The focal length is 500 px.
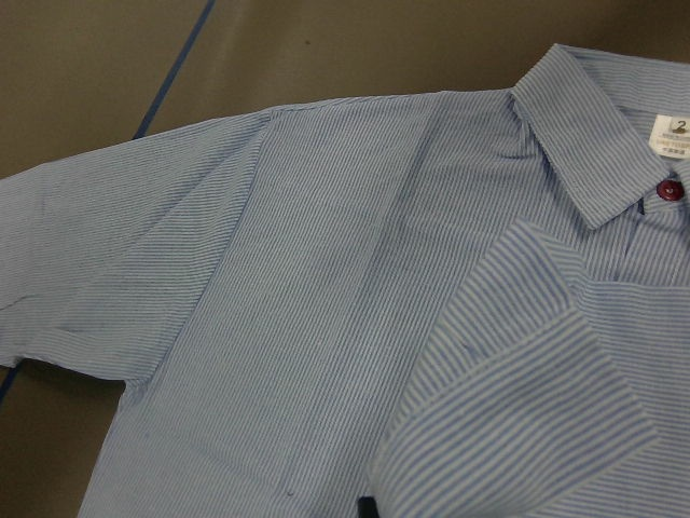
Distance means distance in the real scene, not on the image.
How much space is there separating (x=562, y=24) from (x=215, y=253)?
28.2 centimetres

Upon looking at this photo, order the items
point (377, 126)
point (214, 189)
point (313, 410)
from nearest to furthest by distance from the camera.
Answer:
point (313, 410)
point (377, 126)
point (214, 189)

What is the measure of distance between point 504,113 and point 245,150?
0.19 meters

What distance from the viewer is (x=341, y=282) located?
0.32m

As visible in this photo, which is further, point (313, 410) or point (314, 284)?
point (314, 284)

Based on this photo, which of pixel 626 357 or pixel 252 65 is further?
pixel 252 65

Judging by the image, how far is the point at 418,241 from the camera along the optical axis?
31.1 cm

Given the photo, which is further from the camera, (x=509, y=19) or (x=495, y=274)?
(x=509, y=19)

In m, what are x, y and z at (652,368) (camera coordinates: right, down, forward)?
(0.152, 0.055, 0.247)

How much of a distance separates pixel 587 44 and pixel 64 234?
0.42 metres

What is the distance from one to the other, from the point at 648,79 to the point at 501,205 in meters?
0.11

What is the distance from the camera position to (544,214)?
28.9cm

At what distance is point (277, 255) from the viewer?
34.2 centimetres

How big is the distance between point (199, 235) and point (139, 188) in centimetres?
7.9

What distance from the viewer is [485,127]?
32.1 cm

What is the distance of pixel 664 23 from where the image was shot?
0.30 meters

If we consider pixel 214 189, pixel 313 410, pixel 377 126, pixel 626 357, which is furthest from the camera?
pixel 214 189

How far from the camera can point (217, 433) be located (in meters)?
0.31

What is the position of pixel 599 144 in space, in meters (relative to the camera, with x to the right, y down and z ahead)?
(0.148, -0.066, 0.291)

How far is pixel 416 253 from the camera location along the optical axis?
31.0cm

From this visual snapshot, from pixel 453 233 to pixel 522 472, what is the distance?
0.17 m

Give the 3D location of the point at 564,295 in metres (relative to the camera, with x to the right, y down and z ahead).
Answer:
(0.078, 0.013, 0.178)

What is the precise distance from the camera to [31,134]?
1.575 ft
